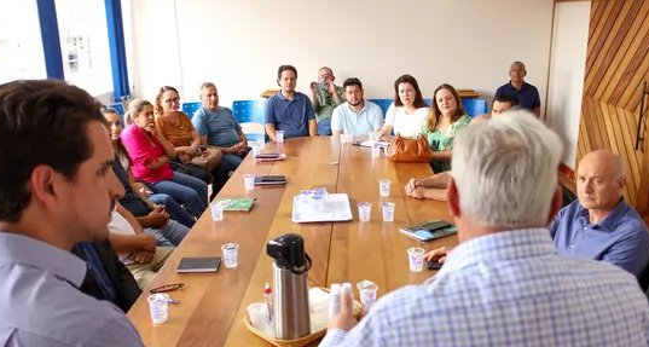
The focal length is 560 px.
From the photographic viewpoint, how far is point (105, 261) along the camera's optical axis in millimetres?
2214

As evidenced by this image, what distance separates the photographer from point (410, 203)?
284 centimetres

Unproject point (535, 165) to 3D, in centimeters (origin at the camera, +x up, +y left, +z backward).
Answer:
(2, -38, -98)

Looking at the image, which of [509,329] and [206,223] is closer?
[509,329]

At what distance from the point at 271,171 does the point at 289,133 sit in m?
1.69

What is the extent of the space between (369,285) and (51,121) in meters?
1.20

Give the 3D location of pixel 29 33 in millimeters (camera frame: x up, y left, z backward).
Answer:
(1237, 2583, -5046)

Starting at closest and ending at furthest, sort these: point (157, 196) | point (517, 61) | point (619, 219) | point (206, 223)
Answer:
1. point (619, 219)
2. point (206, 223)
3. point (157, 196)
4. point (517, 61)

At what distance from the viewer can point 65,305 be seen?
101cm

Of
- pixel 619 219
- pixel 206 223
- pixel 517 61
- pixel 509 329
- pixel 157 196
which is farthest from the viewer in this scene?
pixel 517 61

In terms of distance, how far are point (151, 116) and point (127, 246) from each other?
1556 millimetres

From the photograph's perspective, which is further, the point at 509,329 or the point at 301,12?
the point at 301,12

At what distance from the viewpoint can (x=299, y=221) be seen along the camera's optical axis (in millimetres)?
2588

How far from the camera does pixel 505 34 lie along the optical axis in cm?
655

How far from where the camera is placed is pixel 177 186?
415 centimetres

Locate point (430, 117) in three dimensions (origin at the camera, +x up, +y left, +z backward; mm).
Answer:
(423, -811, -4166)

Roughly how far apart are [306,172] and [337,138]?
1103 millimetres

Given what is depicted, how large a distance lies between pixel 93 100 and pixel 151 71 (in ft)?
19.7

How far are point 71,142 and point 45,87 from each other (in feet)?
0.37

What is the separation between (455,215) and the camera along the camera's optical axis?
1073 millimetres

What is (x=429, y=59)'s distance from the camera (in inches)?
262

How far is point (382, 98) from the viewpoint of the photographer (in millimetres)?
6691

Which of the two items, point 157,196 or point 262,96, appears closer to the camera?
point 157,196
